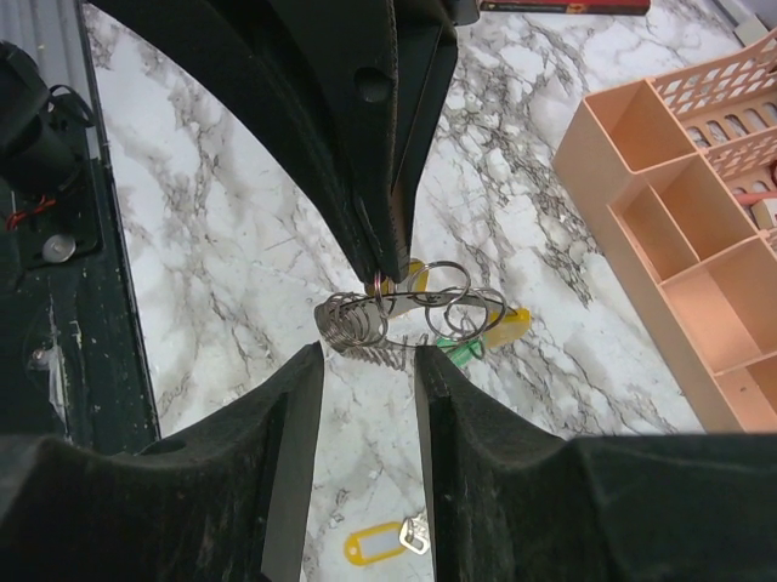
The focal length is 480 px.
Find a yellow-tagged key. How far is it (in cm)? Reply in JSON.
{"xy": [373, 545], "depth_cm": 35.5}
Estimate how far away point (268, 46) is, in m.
0.092
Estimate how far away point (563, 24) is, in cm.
55.2
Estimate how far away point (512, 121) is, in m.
0.499
